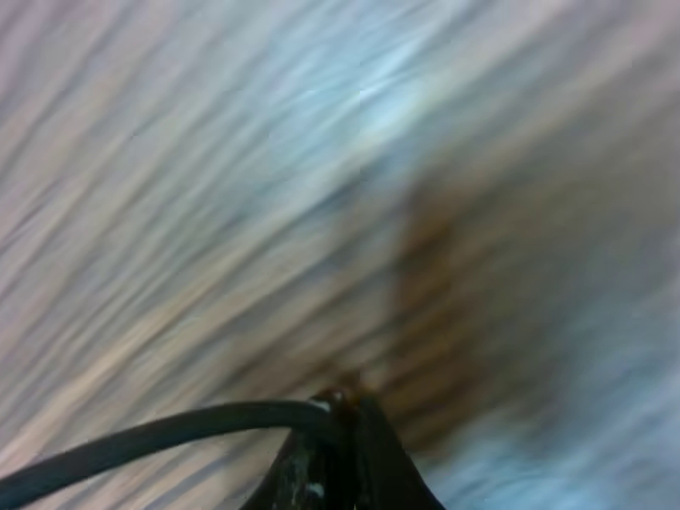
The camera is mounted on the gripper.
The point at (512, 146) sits 8.4 centimetres from the camera.
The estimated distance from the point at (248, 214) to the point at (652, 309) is 8.1 centimetres.
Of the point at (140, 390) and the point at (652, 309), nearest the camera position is the point at (652, 309).
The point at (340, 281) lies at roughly 9.4 centimetres from the camera.
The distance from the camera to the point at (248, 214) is 9.6 centimetres.
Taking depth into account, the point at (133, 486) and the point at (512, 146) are 11.4 centimetres apart.
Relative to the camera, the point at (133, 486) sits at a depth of 11.1 centimetres.
